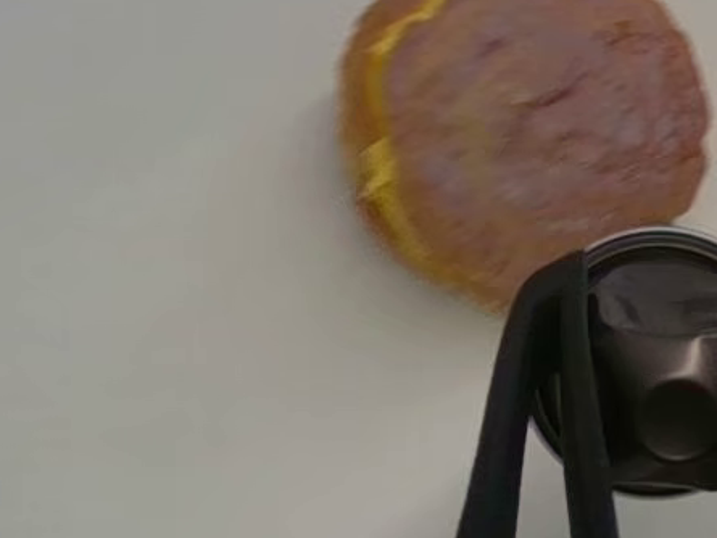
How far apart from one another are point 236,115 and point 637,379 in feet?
0.541

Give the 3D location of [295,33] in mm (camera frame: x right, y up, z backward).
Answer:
(-13, 55, -260)

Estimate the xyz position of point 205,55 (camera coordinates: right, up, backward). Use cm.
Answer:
(-3.3, 4.9, -26.0)

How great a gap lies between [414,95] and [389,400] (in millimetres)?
69

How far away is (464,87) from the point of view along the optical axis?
0.631 feet

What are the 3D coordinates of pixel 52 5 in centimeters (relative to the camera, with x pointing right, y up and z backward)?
(-6.8, 6.0, -26.8)

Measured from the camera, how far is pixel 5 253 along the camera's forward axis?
0.820ft

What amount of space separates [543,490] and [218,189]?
0.100 metres

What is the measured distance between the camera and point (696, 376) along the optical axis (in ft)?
0.344

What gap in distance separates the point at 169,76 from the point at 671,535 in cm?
15.5

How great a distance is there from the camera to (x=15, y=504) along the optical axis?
0.233m

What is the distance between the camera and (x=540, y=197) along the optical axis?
191 mm

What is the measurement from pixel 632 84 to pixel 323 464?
0.338 feet

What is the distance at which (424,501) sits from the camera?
22.3 cm

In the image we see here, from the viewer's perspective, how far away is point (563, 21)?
0.192 meters

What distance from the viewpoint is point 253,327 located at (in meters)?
0.239

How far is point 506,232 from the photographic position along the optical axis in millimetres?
196

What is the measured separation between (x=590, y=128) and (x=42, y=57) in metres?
0.137
